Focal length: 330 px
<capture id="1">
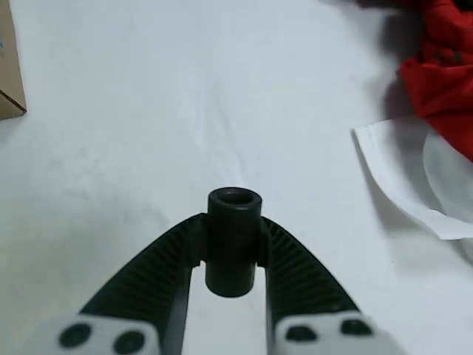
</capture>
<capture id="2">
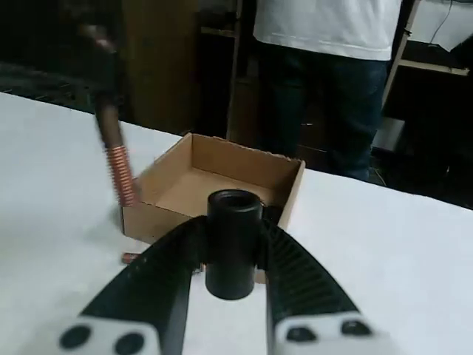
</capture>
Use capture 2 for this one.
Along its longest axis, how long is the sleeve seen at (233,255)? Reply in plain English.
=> The actual length of the sleeve seen at (233,255) is close to 4.6 cm.
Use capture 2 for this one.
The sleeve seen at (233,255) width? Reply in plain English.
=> Measured across, the sleeve seen at (233,255) comes to 2.1 cm.
